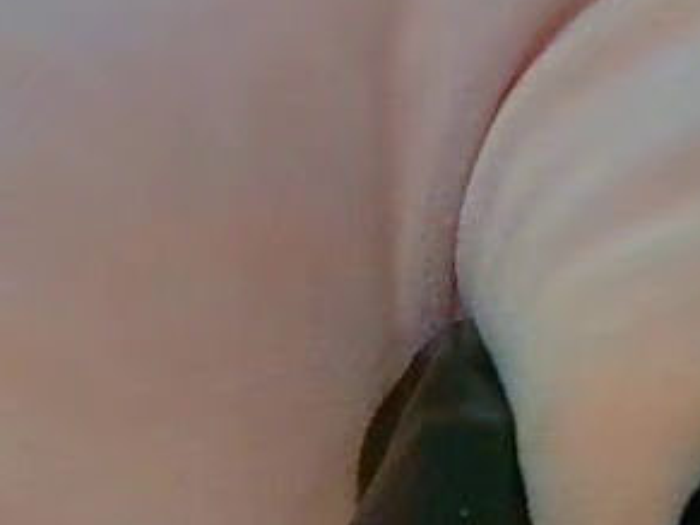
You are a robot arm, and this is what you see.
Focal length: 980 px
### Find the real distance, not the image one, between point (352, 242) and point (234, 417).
Approximately 2.3 cm.

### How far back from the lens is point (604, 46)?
Somewhere near 9.7 cm.

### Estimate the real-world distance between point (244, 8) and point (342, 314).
3.9 cm or so.

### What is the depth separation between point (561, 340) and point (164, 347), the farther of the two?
Roughly 3.1 cm farther from the camera.

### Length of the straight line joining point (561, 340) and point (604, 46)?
approx 4.0 cm

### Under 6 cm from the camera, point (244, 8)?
No

